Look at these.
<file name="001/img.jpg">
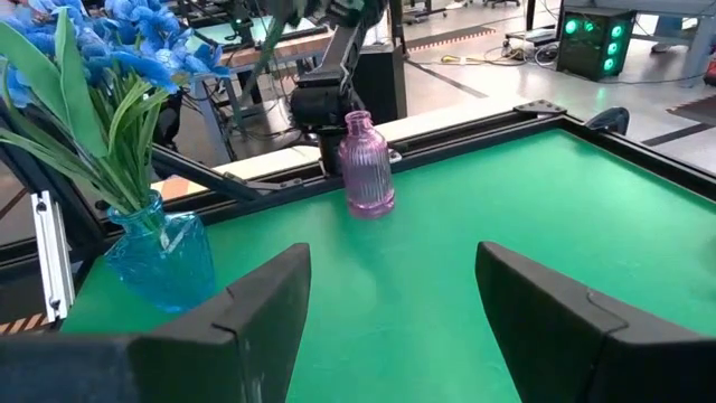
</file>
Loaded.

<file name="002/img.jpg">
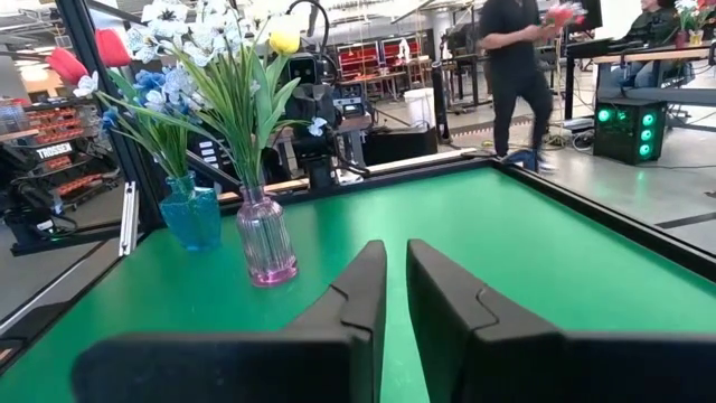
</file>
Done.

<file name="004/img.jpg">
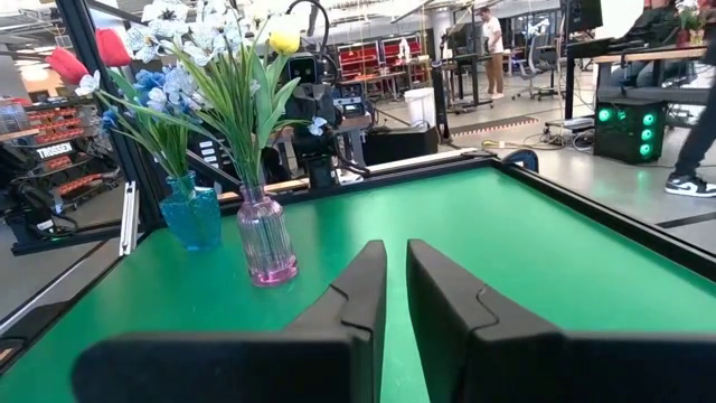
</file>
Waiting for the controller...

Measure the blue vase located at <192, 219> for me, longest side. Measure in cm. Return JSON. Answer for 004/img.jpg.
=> {"estimate_cm": 12.0}
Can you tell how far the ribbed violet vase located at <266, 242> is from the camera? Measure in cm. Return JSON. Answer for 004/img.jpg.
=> {"estimate_cm": 45.6}
